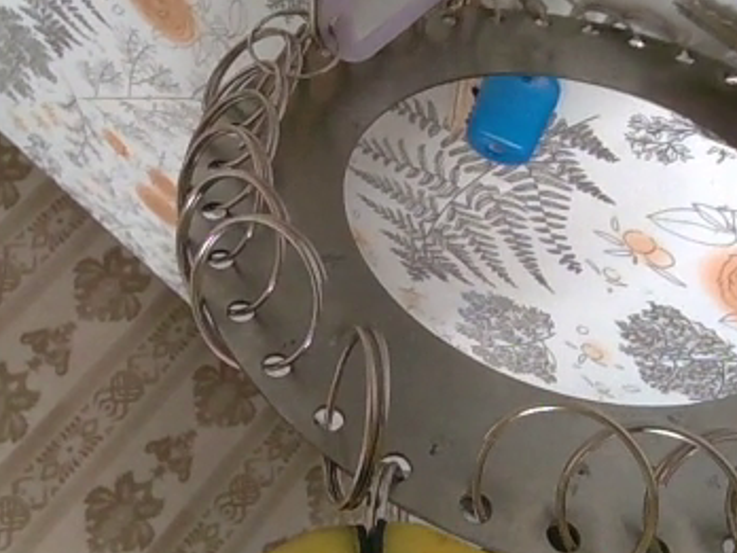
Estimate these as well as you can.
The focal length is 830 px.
> How far does the point at (214,537) sit from the point at (568,15) in cm?
63.1 cm
> How far does the point at (9,104) sit from the point at (123,426) in cm?
29.2 cm
> How far does the point at (7,543) sit from the point at (187,34) in cm?
50.5 cm
> From where the camera sits, does the point at (123,426) lie nearer than the point at (77,56)?
no
> Which has the larger distance to the camera, the point at (568,15) or the point at (7,543)?
the point at (7,543)
